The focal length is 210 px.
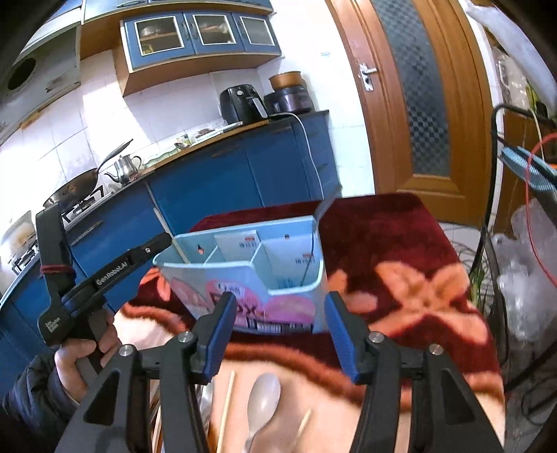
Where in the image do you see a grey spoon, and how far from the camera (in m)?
(263, 401), 0.152 m

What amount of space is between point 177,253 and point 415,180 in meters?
1.339

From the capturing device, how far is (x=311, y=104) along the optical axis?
1236 mm

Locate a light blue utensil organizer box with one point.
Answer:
[265, 279]

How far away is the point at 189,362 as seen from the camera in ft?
0.211

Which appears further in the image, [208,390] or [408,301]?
[408,301]

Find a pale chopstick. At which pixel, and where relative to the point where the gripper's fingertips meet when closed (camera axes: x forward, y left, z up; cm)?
[181,252], offset (13.0, 12.9, 2.3)

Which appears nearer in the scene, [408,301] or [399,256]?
[408,301]

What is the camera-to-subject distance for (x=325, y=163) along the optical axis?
1382 millimetres

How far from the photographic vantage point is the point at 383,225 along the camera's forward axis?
0.326 meters

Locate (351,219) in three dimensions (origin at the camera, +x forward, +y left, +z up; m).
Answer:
(0.369, -0.131, 0.040)

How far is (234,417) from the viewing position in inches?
5.74

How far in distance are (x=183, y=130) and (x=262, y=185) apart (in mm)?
661

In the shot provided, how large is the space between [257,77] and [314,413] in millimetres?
1936

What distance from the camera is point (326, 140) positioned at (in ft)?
4.409

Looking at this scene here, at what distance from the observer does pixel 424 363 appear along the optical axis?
0.192ft

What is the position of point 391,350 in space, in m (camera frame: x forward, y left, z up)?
(0.064, -0.042, -0.040)

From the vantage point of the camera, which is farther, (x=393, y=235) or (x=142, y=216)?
(x=142, y=216)

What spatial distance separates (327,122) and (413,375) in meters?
1.565

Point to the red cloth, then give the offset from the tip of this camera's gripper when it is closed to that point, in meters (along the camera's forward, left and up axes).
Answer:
(400, 244), offset (0.149, -0.176, 0.033)

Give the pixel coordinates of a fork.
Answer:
[321, 209]

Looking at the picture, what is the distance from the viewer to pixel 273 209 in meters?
0.494
